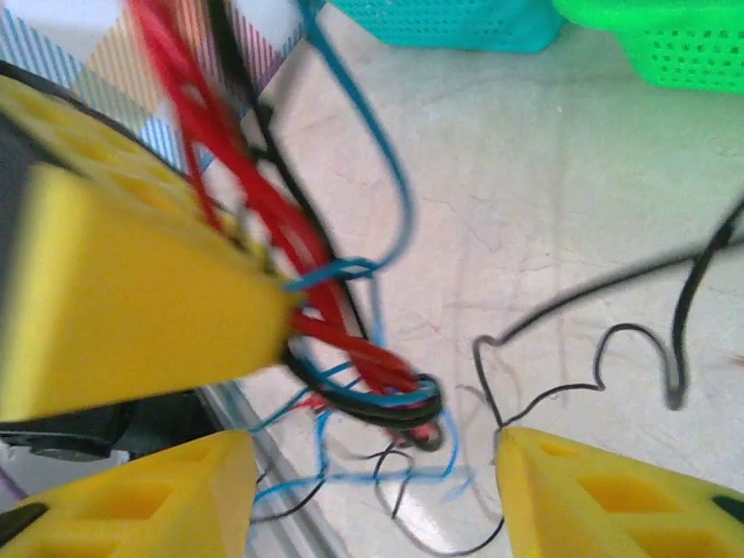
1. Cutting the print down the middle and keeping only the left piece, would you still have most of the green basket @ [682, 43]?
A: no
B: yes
A
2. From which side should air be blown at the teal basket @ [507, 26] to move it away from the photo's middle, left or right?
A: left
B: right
A
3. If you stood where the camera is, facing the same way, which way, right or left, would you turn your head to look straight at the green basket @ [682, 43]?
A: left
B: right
B
